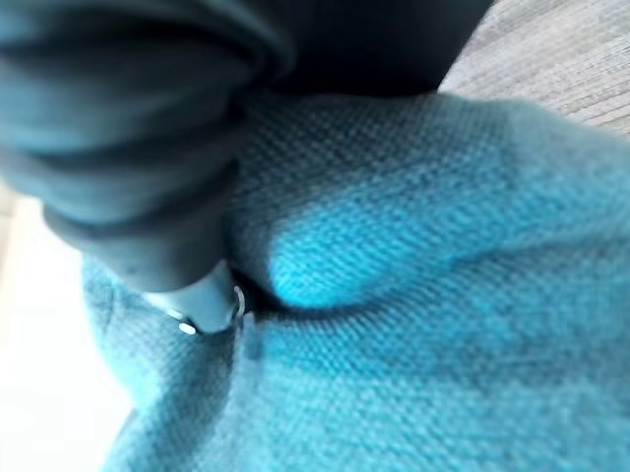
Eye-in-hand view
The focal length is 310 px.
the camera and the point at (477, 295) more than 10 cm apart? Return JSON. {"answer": false}
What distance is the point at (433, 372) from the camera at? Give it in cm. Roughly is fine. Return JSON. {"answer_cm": 7}
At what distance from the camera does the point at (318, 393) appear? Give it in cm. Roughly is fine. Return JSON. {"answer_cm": 8}
